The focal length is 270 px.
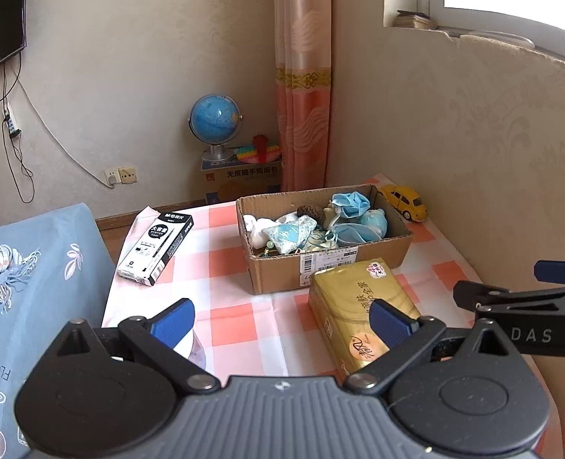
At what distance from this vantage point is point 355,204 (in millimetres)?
384

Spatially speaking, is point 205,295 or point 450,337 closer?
point 450,337

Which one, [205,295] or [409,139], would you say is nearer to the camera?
[205,295]

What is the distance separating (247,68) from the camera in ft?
3.415

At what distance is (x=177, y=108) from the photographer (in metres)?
1.069

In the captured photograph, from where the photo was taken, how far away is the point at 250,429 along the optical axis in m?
0.041

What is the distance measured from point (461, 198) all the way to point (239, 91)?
1024 mm

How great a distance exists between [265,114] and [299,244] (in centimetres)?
100.0

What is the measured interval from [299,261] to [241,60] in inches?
41.50

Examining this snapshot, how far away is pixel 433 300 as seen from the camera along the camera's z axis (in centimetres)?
33.0

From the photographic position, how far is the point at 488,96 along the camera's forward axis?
0.283 meters

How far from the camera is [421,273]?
1.216ft

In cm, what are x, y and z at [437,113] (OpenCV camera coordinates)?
(28.0, -21.2, 40.5)

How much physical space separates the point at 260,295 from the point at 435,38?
20.49 inches

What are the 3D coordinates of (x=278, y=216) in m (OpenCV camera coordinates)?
(-0.007, -0.020, 0.429)

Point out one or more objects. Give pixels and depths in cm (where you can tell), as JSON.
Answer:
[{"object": "yellow toy car", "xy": [405, 203], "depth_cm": 47.4}, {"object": "black-and-white pen box", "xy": [157, 245], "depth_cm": 39.8}, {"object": "white plush", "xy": [258, 228], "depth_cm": 37.4}, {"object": "patterned pouch", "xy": [291, 234], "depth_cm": 36.3}, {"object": "blue cushion", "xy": [39, 284]}, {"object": "cardboard box", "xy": [333, 263], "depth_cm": 33.4}]

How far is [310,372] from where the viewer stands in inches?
10.43

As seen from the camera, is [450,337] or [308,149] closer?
[450,337]
